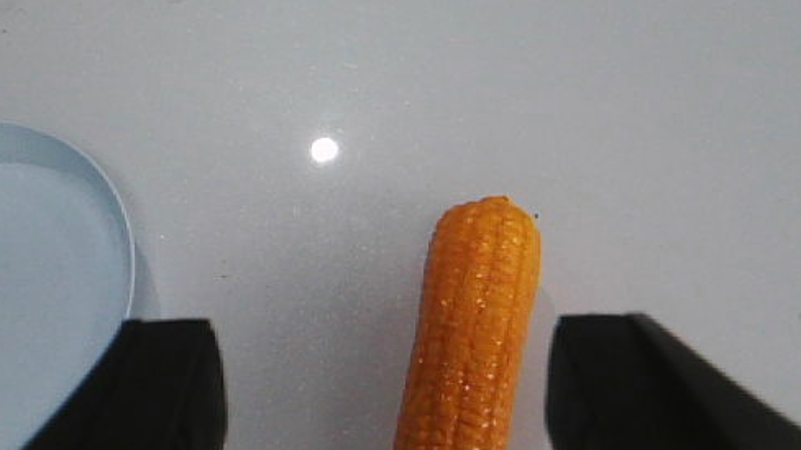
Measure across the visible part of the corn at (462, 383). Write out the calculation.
Physical size ≈ 3.9 cm
Opposite edges: (407, 374), (515, 393)
Size in the image = √((515 - 407)² + (393 - 374)²) = 110 px
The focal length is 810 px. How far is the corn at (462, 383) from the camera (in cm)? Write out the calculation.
Depth = focal length · physical size / size in the image = 810 · 3.9 / 110 = 28.7 cm
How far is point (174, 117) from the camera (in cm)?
40.6
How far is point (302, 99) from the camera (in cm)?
40.4
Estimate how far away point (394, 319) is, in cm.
34.4
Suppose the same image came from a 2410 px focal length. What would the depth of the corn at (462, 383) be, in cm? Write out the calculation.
Depth = focal length · physical size / size in the image = 2410 · 3.9 / 110 = 85.4 cm
